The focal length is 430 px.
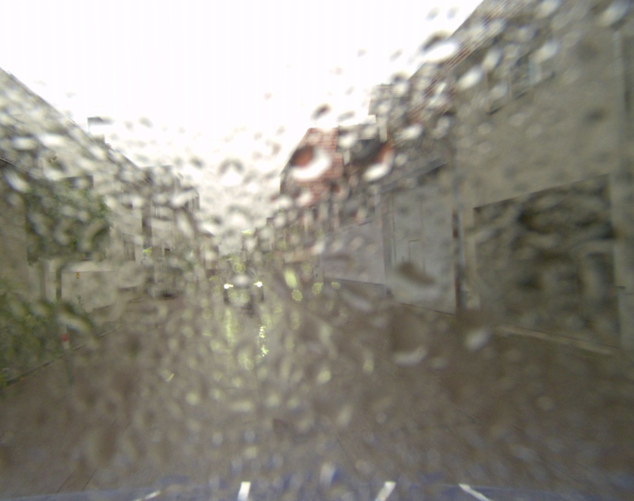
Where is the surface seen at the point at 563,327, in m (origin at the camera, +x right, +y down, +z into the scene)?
(4.75, 1.56, 9.36)

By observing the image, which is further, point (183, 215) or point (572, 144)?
point (183, 215)

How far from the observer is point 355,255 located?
1716 cm

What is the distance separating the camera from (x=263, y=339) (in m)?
9.41

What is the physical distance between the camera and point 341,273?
753 inches

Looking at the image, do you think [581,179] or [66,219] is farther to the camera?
[66,219]

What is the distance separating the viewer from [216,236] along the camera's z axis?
55916mm

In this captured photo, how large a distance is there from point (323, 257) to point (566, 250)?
13604 millimetres

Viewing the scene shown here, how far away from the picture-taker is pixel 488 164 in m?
8.54

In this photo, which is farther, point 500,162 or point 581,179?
point 500,162

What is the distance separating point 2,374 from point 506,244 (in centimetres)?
939

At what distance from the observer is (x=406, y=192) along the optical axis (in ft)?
43.0

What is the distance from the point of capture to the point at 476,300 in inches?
361

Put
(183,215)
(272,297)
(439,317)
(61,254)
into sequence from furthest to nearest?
(183,215), (272,297), (439,317), (61,254)

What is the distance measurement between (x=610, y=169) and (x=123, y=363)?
7606 mm

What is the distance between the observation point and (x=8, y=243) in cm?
747

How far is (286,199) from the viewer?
30.5 m

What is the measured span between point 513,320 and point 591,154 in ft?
12.7

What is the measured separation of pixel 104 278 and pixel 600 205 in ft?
53.9

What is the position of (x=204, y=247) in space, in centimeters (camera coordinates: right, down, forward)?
(-1302, -36, 4701)

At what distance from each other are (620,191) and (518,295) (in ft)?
11.9

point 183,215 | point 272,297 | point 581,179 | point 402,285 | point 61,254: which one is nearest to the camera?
point 581,179

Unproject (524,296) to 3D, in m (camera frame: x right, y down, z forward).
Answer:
(3.97, 0.93, 9.22)
